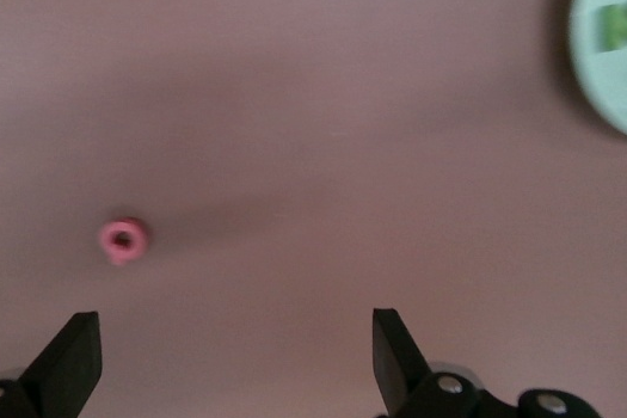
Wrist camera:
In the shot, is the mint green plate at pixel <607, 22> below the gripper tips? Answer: no
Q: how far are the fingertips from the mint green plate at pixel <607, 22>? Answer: 32.6 cm
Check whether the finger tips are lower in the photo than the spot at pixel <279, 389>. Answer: no
